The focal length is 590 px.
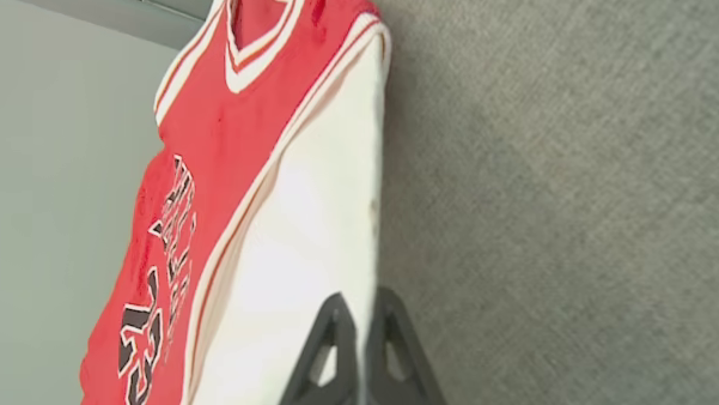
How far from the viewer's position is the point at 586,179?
0.13 m

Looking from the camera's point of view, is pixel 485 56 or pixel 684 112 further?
pixel 485 56

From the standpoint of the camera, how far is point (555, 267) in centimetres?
13.0

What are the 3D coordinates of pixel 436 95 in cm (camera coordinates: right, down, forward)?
(2.1, -3.0, 16.9)

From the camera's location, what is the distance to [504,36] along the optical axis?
0.500 feet

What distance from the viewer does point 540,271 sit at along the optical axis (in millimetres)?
134

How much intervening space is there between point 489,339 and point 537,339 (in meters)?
0.01

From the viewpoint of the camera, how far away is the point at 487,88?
0.507ft

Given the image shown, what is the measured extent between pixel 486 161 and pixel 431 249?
28 millimetres

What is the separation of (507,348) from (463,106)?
0.06m

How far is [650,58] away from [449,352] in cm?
8.1

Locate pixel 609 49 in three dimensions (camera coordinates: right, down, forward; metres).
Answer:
(0.052, -0.032, 0.128)

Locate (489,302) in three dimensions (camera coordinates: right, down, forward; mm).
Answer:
(32, 24, 143)

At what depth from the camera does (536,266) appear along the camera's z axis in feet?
0.44

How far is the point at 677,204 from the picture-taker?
0.11m

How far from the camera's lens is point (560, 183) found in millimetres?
132

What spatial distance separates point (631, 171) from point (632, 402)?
0.04m

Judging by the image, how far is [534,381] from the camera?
0.13m

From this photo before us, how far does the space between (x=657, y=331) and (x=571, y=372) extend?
20 millimetres
